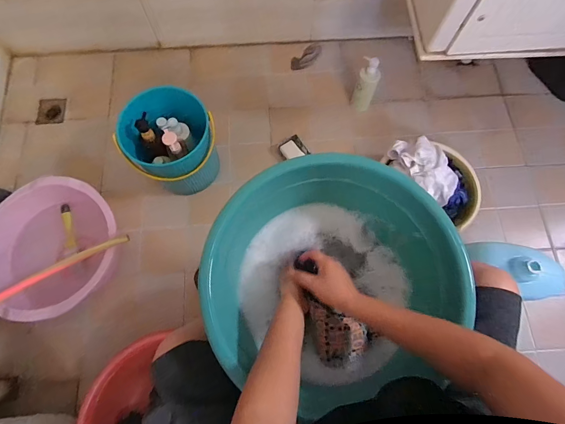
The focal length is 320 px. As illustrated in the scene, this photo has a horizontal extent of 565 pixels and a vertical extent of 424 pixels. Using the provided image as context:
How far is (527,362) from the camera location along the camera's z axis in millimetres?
363

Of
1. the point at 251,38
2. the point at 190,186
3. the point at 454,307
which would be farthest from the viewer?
the point at 251,38

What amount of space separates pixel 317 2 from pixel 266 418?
4.323 feet

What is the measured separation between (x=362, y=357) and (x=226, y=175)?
2.527ft

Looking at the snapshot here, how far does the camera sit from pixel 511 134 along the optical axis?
3.941 feet

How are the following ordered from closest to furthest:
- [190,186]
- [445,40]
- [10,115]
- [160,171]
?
[445,40] < [160,171] < [190,186] < [10,115]

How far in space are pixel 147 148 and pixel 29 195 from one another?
1.334ft

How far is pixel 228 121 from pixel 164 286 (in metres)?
0.640

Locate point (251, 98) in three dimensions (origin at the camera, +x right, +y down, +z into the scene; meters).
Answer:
(-0.119, -0.434, 1.228)

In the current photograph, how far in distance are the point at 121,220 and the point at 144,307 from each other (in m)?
0.304

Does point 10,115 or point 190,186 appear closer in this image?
point 190,186

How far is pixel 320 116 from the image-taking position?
3.764 ft

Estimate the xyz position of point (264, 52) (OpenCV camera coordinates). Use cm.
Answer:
(-7.6, -65.3, 131.6)

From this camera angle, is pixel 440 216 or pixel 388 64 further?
pixel 388 64

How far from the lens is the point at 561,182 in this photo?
1.261 meters

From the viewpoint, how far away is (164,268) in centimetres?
106.5

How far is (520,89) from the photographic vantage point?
4.208ft

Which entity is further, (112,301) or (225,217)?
(112,301)

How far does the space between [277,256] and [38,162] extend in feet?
3.659

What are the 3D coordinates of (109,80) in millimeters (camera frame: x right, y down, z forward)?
(-701, -531, 1295)

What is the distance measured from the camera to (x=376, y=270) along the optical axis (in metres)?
0.653

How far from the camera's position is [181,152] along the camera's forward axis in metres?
0.944

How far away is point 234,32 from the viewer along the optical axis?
1704 millimetres
